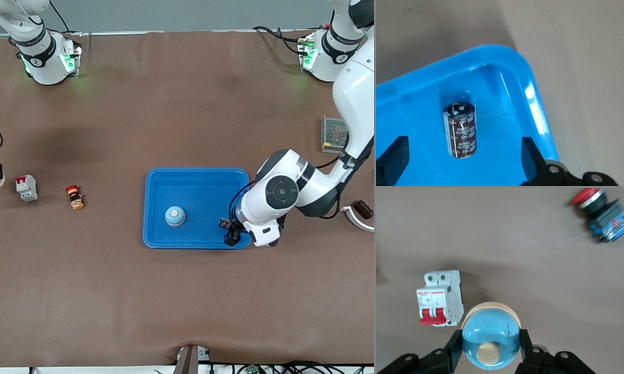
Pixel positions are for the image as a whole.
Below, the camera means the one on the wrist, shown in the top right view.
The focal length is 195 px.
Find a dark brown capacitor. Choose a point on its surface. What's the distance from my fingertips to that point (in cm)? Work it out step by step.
Where the fingertips would meet: pixel (464, 147), depth ≈ 16.4 cm
Dark brown capacitor: pixel (461, 130), depth ≈ 17.4 cm
Forward = object depth - fingertip depth = 17.4 - 16.4 = 1.0 cm
Right of the fingertips ≈ -0.3 cm
Down from the fingertips ≈ -1.2 cm
Distance = √(forward² + right² + down²) = √(1.0² + (-0.3)² + (-1.2)²) = 1.6 cm
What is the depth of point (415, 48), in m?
0.180
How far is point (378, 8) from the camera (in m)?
0.167
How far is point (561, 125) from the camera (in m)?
0.210
